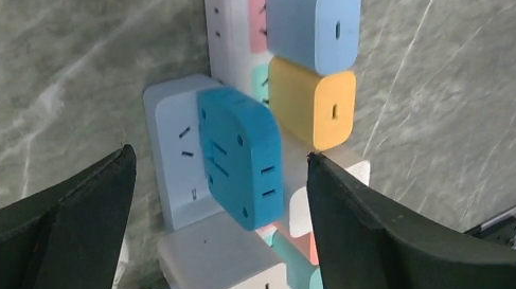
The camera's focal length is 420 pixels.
Is it true or false that the socket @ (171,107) lies on the side of the yellow plug @ (313,105) opposite the right? Answer: true
Which direction, left or right as seen by the camera, moves the yellow plug @ (313,105) horizontally farther from the socket? Answer: right
